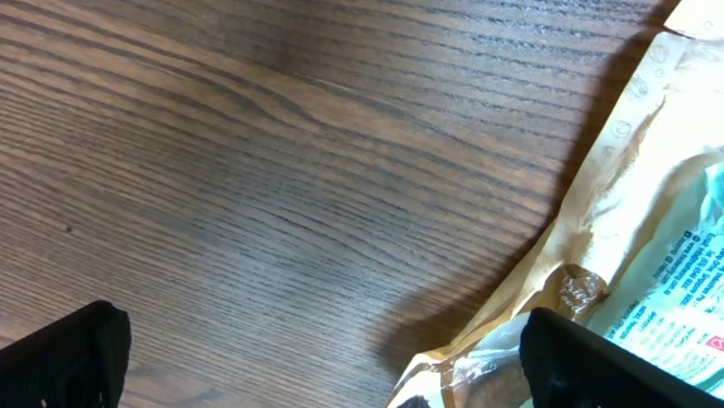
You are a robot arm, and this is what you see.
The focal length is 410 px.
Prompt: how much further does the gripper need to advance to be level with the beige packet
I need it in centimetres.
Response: 4.9 cm

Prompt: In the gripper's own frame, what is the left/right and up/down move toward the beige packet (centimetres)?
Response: right 10.7 cm, up 2.8 cm

